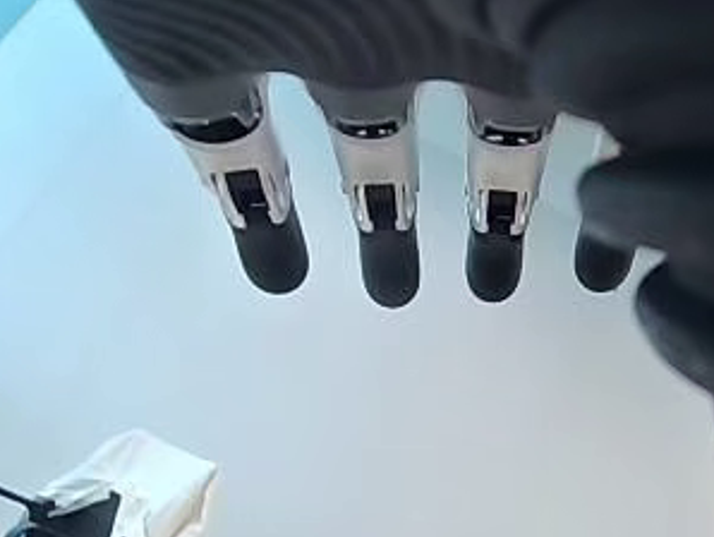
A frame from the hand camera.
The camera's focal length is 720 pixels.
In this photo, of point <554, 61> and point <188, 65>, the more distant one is point <188, 65>.
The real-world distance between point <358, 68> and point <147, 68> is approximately 31 millimetres.
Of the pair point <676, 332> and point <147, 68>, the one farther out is point <147, 68>.
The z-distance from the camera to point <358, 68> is 98 millimetres.
